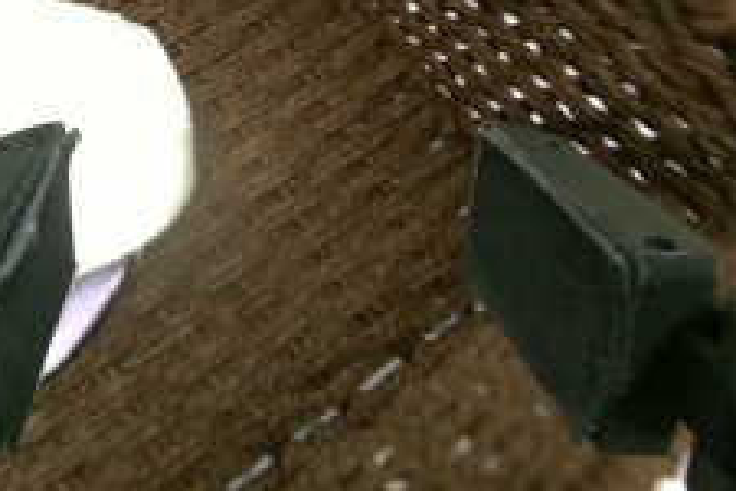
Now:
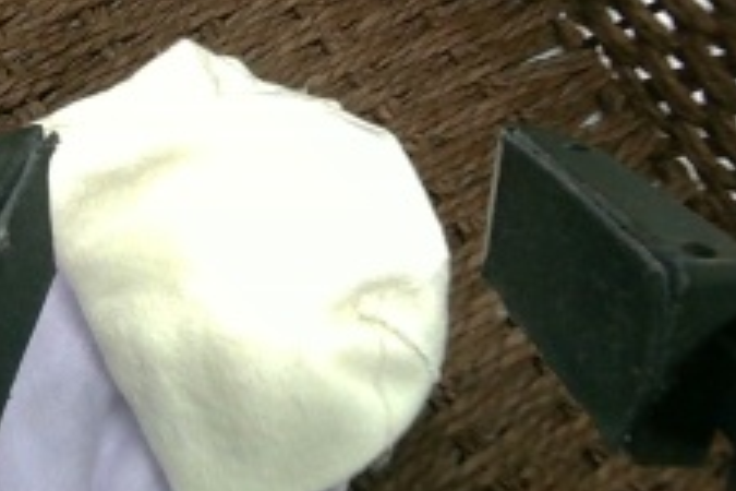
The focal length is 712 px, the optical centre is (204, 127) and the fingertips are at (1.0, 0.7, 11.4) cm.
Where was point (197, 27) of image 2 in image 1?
out of view
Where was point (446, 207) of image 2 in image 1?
[207, 88]
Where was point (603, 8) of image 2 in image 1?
out of view
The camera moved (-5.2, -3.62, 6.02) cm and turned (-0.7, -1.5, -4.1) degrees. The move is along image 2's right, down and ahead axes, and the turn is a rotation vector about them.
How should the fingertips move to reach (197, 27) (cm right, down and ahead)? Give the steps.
Same point in image 1: out of view, so can't triangulate
Estimated depth ≈ 18.5 cm
Right of the camera = (x - centre x) × depth / focal length = (197 - 204) × 18.5 / 712 = -0.2 cm
Down from the camera = (y - centre y) × depth / focal length = (27 - 127) × 18.5 / 712 = -2.6 cm
Offset = (right, down, depth) - fingertips = (-0.2, -2.6, 18.5) - (1.0, 0.7, 11.4) = (-1.2, -3.3, 7.1) cm
If I closed now, would that point be between the fingertips? no
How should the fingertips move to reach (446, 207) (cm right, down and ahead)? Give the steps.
Same point in image 1: (207, 88)
Lens distortion: small
Without the rotation = (207, 88) rotated by (0.7, 1.5, 4.1) degrees = (229, 80)
Shift in x = 229 - 446 = -217 px
Pixels from centre = 229 - 204 = 25 px
Depth = (focal length × move right - pixels from centre × move ahead) / shift = (712 × (-5.2) - 25 × 6.02) / (-217) = (-3702.4 - 150.5) / (-217) = -3852.9 / (-217) = 17.8 cm
Right of the camera = (x - centre x) × depth / focal length = (446 - 204) × 17.8 / 712 = 6.1 cm
Down from the camera = (y - centre y) × depth / focal length = (207 - 127) × 17.8 / 712 = 2.0 cm
Offset = (right, down, depth) - fingertips = (6.1, 2.0, 17.8) - (1.0, 0.7, 11.4) = (5.1, 1.3, 6.4) cm
If I closed now, would that point be between the fingertips? no
